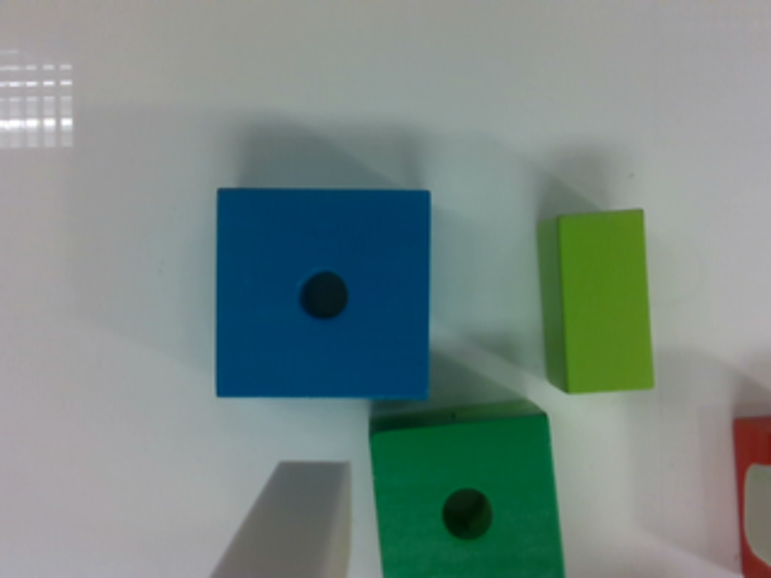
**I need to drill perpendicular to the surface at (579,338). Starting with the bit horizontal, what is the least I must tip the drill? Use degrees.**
~89°

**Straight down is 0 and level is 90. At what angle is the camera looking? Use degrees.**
~2°

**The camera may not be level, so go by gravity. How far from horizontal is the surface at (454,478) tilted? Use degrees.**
~3°

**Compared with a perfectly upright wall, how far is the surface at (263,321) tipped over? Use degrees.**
~89°

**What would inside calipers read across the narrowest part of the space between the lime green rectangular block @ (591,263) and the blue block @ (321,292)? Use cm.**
~4.0cm

